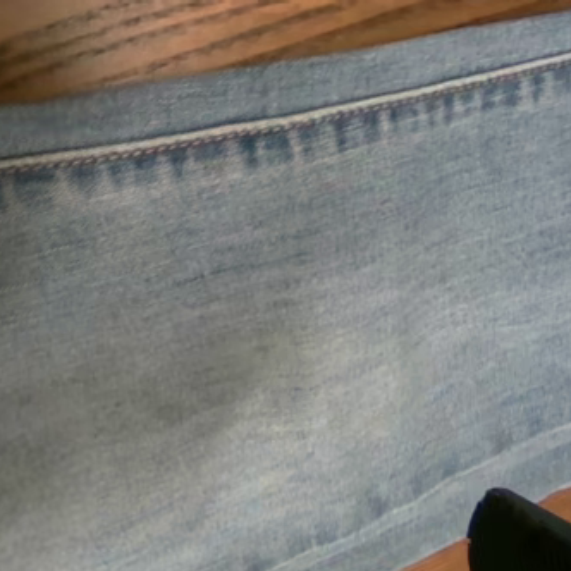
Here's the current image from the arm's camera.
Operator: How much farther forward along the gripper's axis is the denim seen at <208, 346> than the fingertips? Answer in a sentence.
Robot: To be level with the denim seen at <208, 346>, the gripper must still advance 77 mm.
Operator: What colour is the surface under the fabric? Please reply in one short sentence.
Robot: The surface is brown.
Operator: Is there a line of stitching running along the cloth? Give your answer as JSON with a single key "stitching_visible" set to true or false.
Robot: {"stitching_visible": true}
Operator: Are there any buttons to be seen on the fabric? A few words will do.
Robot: No, none in view.
